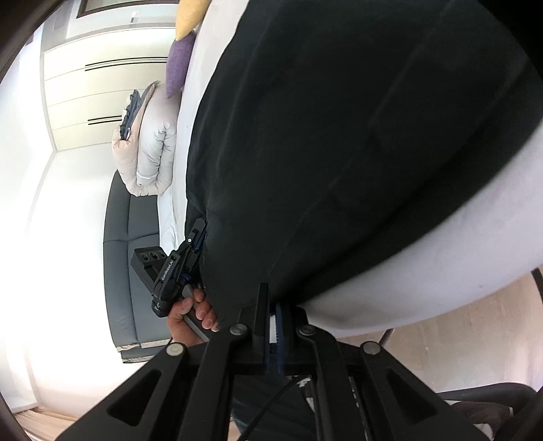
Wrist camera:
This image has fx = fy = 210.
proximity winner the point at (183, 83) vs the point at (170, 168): the point at (183, 83)
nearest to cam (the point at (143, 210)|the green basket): not found
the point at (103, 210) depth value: 152.4 centimetres
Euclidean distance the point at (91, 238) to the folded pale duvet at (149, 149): 114.3 centimetres
